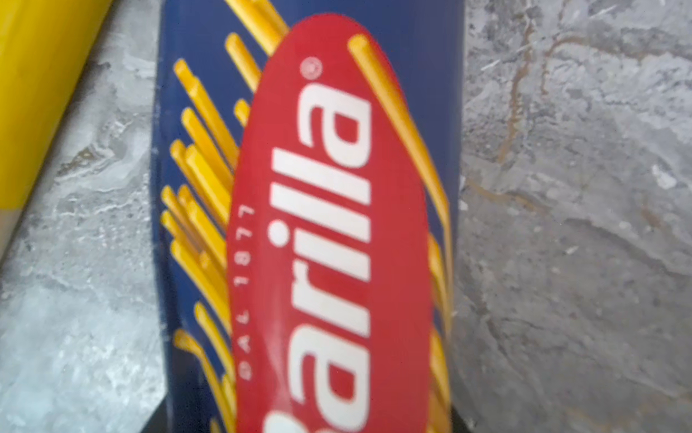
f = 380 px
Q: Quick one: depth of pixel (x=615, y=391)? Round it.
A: around 12 cm
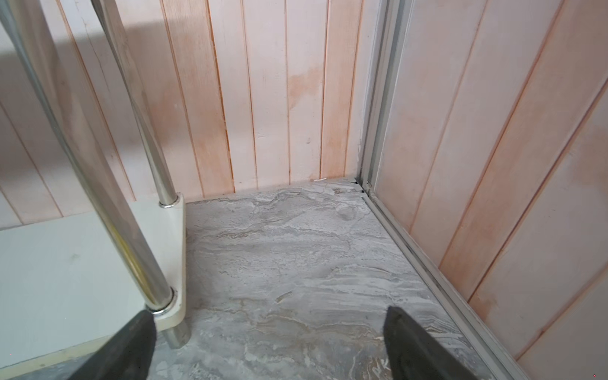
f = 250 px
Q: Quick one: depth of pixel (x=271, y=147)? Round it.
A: around 49 cm
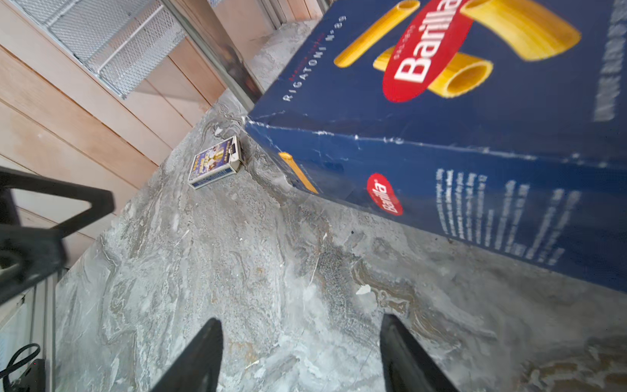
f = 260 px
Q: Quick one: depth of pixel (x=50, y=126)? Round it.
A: around 43 cm
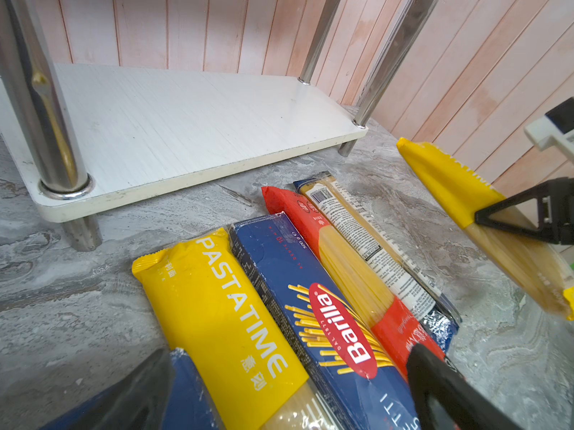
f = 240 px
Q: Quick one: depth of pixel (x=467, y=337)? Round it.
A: around 31 cm
